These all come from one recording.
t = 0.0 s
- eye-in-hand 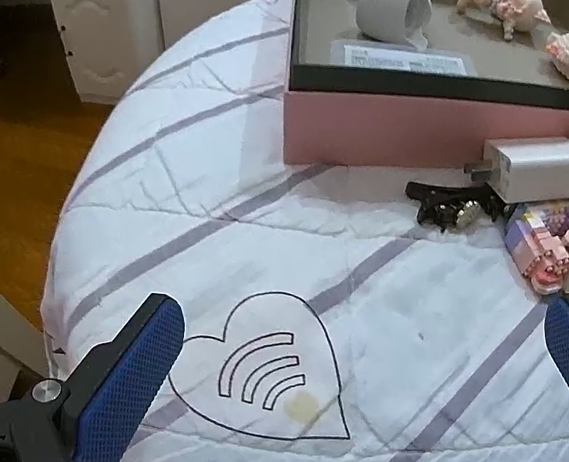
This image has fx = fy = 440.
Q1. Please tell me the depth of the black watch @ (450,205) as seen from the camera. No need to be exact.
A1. Close to 20 centimeters.

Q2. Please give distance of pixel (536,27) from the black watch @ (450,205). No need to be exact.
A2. Roughly 26 centimeters.

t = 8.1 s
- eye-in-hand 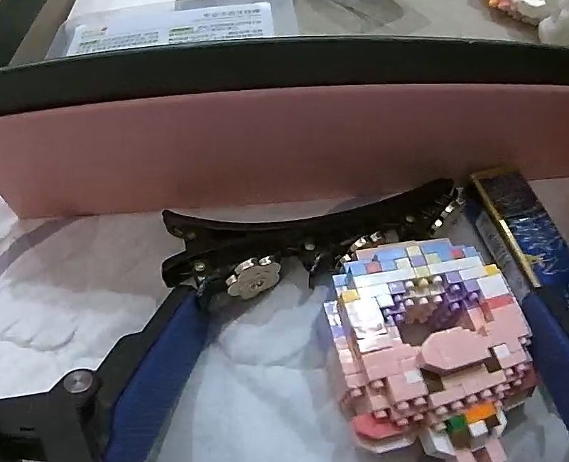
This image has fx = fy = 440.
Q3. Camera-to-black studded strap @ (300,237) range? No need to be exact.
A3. Somewhere near 12 centimeters.

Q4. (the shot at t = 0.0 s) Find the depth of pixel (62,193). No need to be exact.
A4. About 112 centimeters from the camera.

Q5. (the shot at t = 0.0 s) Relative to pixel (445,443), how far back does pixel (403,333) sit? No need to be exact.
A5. Close to 3 centimeters.

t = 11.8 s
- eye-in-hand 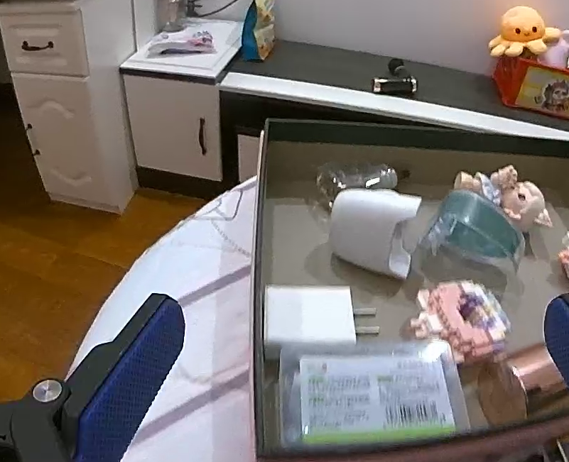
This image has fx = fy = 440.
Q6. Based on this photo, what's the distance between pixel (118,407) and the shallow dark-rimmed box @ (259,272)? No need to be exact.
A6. They're about 14 centimeters apart.

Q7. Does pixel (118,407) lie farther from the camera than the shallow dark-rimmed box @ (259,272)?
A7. no

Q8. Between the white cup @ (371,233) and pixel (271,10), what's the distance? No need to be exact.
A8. About 109 centimeters, straight-line.

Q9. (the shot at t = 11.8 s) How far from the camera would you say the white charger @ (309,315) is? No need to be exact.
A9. About 23 centimeters from the camera.

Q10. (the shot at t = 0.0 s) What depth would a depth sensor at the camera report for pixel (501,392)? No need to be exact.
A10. The depth is 15 centimeters.

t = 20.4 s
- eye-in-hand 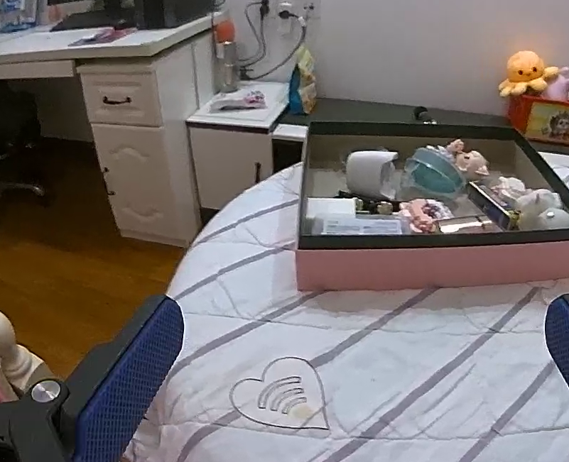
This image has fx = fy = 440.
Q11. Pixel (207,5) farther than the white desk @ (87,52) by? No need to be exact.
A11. About 25 centimeters.

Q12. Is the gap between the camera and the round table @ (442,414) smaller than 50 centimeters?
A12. yes

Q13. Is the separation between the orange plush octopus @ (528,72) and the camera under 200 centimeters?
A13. yes

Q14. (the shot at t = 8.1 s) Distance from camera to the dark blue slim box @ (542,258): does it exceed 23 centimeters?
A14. no

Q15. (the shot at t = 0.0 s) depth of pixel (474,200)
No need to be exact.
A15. The depth is 20 centimeters.

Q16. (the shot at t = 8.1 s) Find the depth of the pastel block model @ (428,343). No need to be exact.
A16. Estimated at 9 centimeters.

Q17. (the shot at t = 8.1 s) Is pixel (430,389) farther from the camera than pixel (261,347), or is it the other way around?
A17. Pixel (261,347) is further away.

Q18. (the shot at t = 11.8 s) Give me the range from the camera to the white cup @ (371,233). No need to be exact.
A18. I'd say 26 centimeters.

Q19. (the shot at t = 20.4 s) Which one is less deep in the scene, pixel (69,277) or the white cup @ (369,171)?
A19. It looks like the white cup @ (369,171) is nearer.

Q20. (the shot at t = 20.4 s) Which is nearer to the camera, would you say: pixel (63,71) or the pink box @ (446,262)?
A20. The pink box @ (446,262) is the nearer one.

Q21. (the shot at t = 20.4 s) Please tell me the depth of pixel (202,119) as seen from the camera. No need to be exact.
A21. 138 centimeters from the camera.

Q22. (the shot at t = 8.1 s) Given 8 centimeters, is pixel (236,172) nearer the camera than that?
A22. no

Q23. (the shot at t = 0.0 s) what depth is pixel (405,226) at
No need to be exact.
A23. Roughly 20 centimeters from the viewpoint.

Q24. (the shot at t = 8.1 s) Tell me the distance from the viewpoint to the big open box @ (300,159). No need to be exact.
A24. Estimated at 12 centimeters.

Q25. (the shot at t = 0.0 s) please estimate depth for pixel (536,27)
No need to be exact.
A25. 32 centimeters or so.

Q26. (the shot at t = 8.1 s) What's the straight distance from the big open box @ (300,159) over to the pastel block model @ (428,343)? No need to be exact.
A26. Looks like 6 centimeters.

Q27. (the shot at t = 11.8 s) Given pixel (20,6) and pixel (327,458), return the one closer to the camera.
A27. The nearer one is pixel (327,458).

